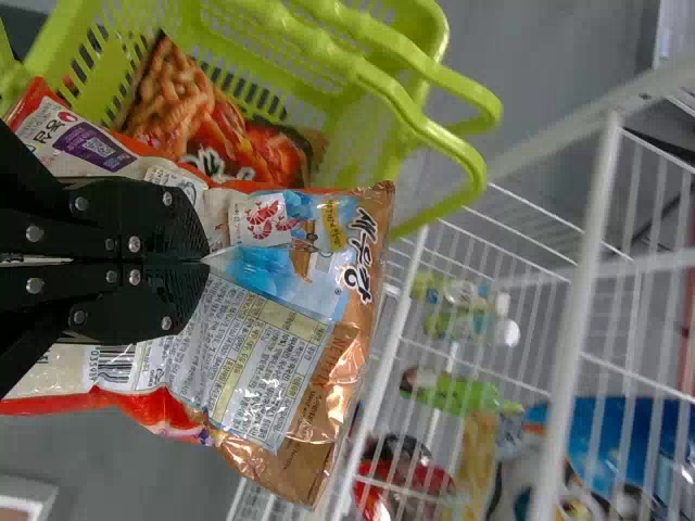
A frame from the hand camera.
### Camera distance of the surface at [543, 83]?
roughly 1705 millimetres

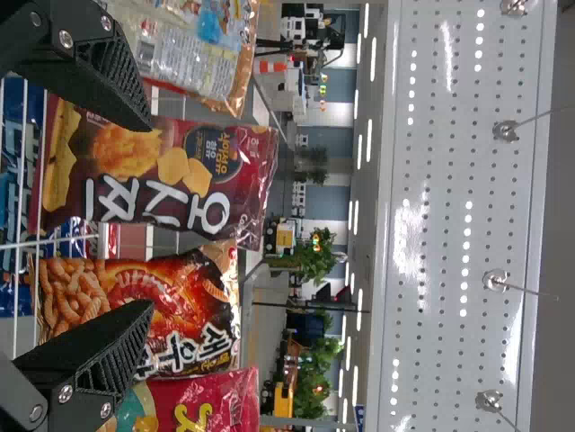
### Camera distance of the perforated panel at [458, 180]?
roughly 416 millimetres

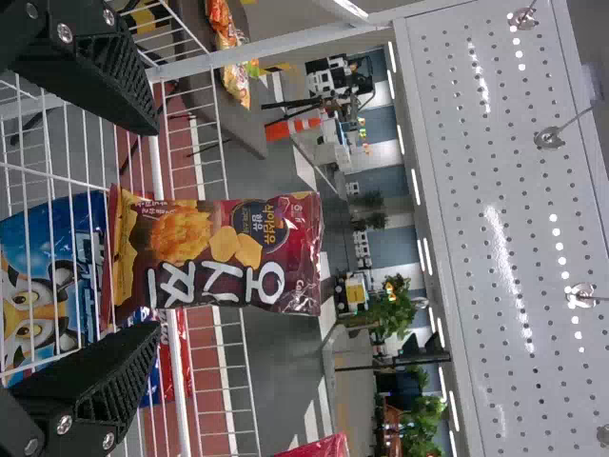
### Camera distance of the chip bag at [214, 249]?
roughly 410 millimetres

